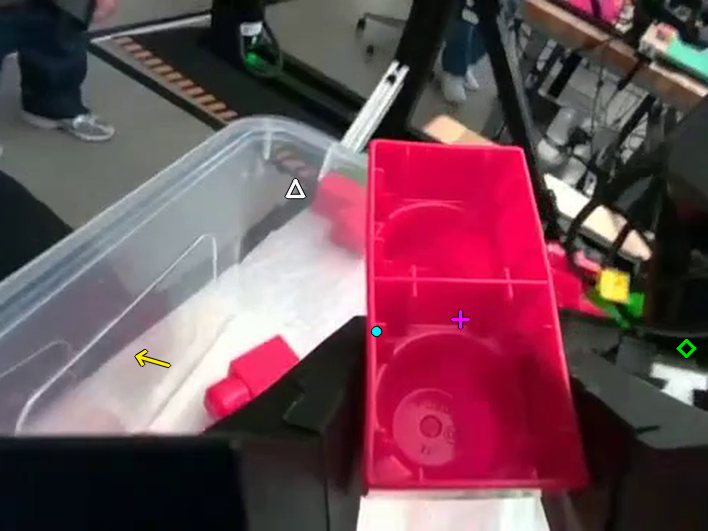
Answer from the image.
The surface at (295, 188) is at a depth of 32.0 centimeters.
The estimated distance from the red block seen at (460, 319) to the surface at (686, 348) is 23.9 centimeters.
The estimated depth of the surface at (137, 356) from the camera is 31.5 centimeters.
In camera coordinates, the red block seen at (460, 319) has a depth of 8.6 centimeters.
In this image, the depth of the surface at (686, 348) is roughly 25.2 centimeters.
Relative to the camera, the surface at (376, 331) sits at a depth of 8.3 centimeters.
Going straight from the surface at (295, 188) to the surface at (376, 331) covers 24.9 centimeters.
